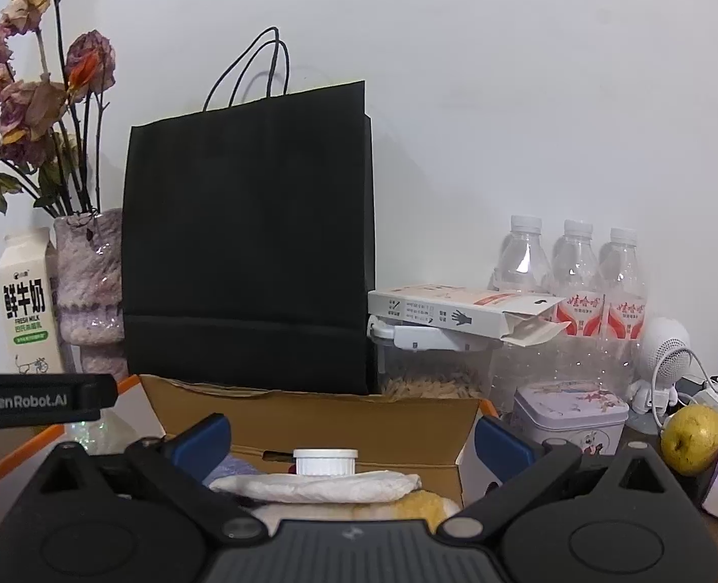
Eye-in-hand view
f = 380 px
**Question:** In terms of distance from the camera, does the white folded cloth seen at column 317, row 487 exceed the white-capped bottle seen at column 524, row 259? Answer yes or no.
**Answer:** no

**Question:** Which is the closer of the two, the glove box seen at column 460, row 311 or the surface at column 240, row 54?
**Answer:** glove box seen at column 460, row 311

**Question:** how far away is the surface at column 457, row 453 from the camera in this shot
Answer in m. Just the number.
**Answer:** 0.297

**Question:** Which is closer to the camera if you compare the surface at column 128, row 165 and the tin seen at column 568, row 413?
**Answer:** tin seen at column 568, row 413

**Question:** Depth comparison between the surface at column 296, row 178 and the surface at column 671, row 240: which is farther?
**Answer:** surface at column 671, row 240

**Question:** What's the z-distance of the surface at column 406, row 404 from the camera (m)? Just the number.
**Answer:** 0.295

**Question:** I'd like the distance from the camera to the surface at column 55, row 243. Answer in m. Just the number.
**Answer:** 0.327

